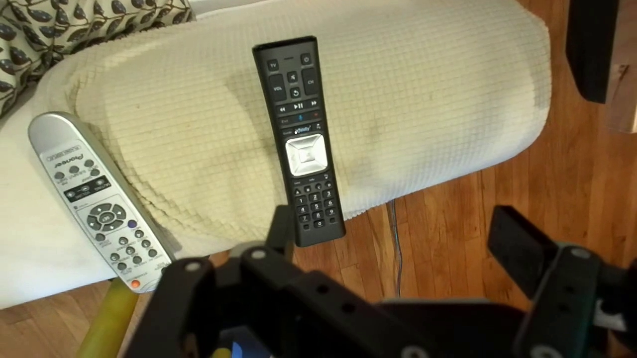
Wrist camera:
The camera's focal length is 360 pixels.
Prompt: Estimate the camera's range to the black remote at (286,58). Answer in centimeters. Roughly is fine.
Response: about 28 cm

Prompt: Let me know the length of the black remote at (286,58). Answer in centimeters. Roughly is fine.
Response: about 18 cm

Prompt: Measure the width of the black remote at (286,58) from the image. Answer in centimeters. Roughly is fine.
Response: about 5 cm

